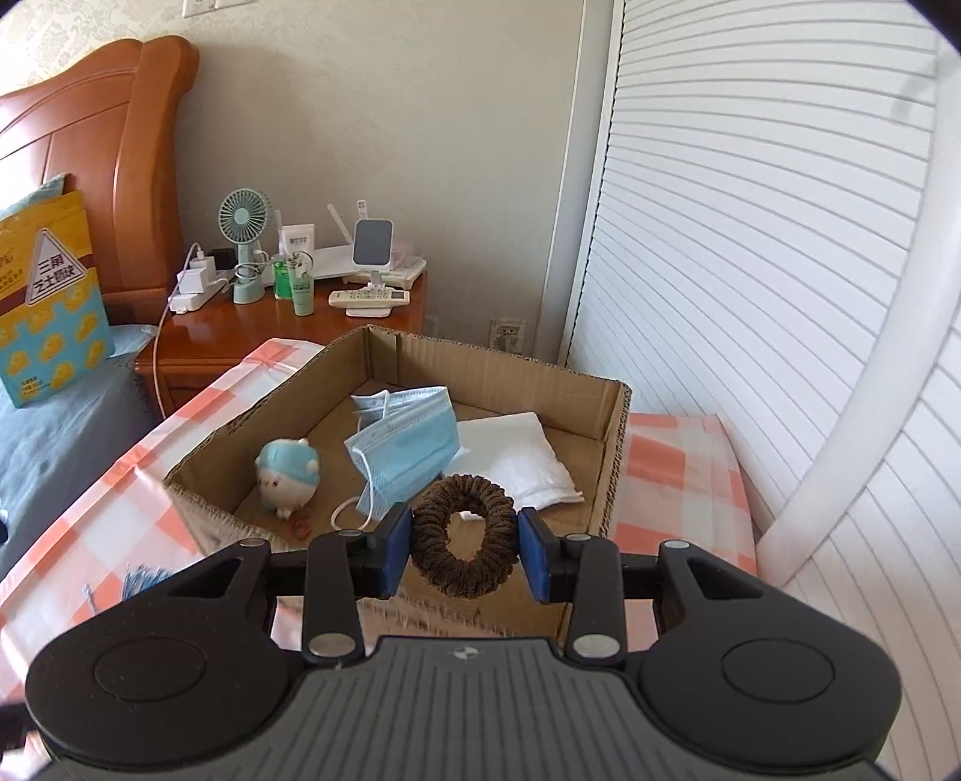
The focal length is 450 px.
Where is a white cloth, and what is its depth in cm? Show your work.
Position in the image: (517, 463)
Edges: (444, 472), (556, 458)
Size in the image = √((556 - 444)² + (472 - 458)²) = 113 px
True size ≈ 9.0 cm
Distance from the camera = focal length · true size / size in the image = 450 · 9.0 / 113 = 35.8 cm
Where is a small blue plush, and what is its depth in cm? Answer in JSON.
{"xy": [287, 475], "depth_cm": 27.6}
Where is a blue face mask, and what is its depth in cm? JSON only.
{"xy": [409, 448], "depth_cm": 31.8}
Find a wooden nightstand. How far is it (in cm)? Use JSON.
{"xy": [289, 325], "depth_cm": 67.5}
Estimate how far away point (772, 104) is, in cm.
28.9
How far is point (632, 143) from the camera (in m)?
0.63
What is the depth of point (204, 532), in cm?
23.7
